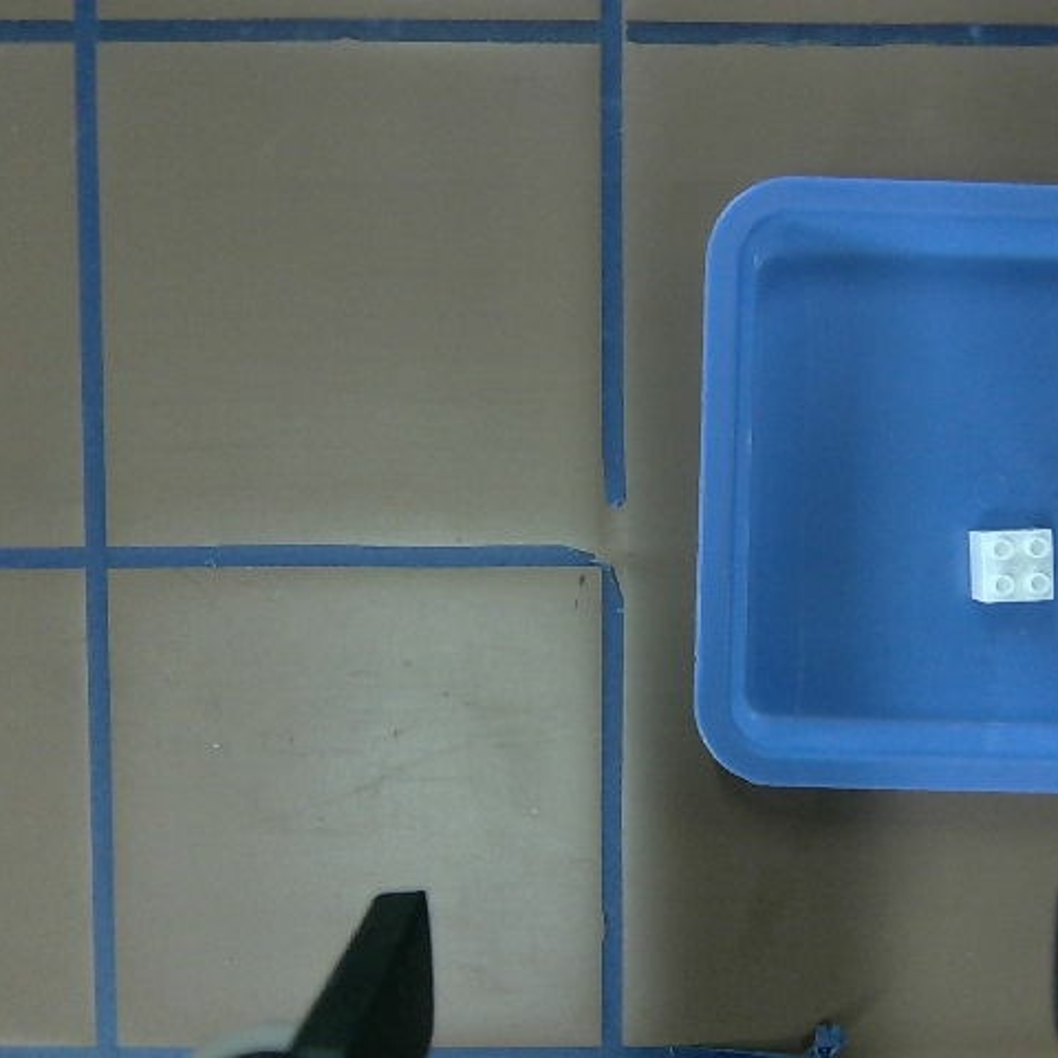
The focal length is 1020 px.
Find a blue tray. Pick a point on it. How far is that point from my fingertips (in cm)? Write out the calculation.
Where the fingertips would meet: pixel (748, 899), depth ≈ 16.0 cm
Blue tray: pixel (944, 362), depth ≈ 47.8 cm
Forward = object depth - fingertip depth = 47.8 - 16.0 = 31.8 cm
Right of the fingertips ≈ 11.6 cm
Down from the fingertips ≈ -13.7 cm
Total distance = √(forward² + right² + down²) = √(31.8² + 11.6² + (-13.7)²) = 36.5 cm
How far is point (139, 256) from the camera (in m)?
0.474
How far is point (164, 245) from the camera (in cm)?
47.4
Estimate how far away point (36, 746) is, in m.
0.484
